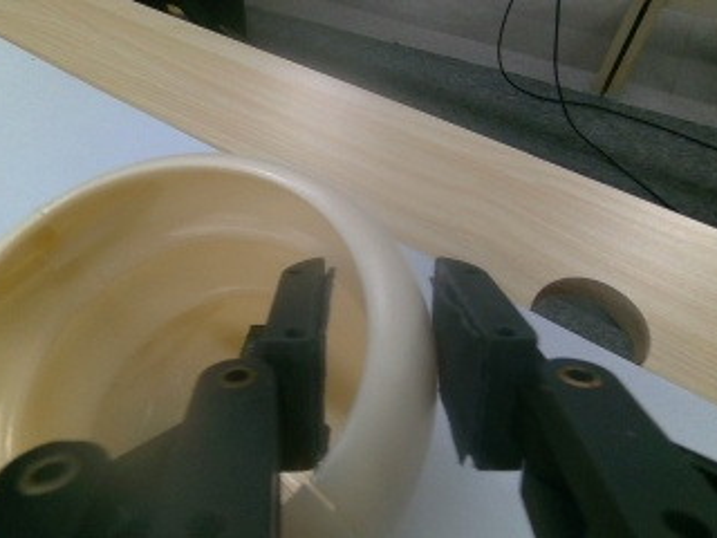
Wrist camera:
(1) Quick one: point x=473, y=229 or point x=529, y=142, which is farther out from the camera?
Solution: I'd go with point x=529, y=142.
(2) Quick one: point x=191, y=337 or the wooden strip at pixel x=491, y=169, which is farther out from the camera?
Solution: I'd go with the wooden strip at pixel x=491, y=169.
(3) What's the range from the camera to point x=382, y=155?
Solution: 0.272m from the camera.
